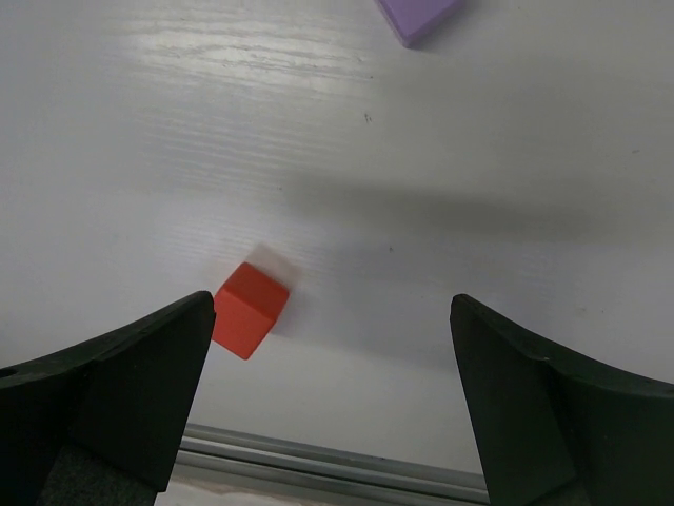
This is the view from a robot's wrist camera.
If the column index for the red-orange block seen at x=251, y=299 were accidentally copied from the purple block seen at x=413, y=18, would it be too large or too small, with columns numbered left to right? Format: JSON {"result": "too large"}
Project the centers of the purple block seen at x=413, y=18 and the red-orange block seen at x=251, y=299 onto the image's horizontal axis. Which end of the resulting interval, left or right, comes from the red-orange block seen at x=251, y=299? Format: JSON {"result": "left"}
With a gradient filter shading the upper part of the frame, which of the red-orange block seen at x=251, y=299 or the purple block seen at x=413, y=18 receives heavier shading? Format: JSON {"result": "the purple block"}
